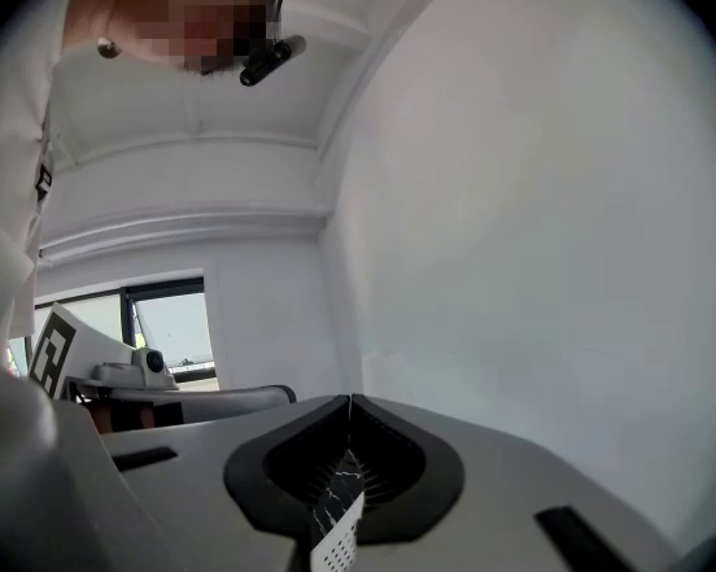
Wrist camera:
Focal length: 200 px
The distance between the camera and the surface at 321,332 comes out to 175 centimeters.
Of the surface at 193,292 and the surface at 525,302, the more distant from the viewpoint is the surface at 193,292.
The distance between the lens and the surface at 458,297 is 65 centimeters.
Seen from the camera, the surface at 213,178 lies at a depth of 144 centimeters.
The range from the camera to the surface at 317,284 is 181 centimeters.
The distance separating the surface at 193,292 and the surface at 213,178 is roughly 107 centimeters.
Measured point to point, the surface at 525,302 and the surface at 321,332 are 158 centimeters apart.
